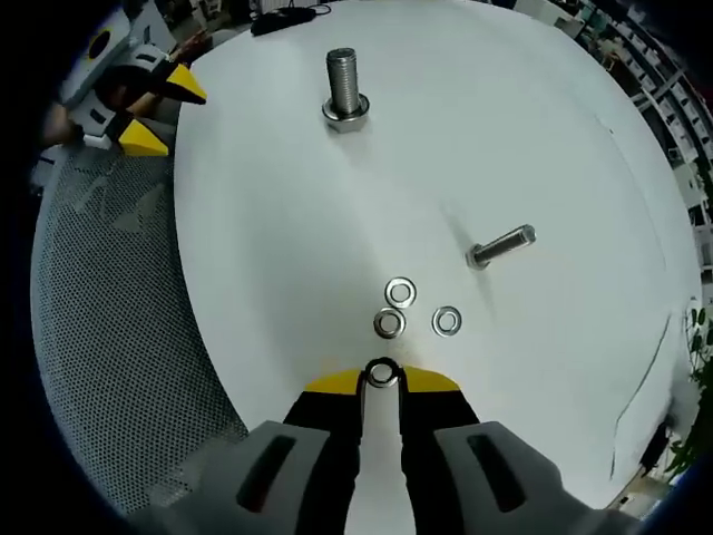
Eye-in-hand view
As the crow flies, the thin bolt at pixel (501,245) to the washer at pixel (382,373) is 9.5 cm.
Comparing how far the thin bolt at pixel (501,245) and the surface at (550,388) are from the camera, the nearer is the thin bolt at pixel (501,245).
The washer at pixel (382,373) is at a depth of 12.3 cm.
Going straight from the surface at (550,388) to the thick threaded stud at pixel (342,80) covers 27.5 cm.
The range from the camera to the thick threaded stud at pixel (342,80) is 11.6 cm.
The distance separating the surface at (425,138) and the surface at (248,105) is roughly 17.9 cm.
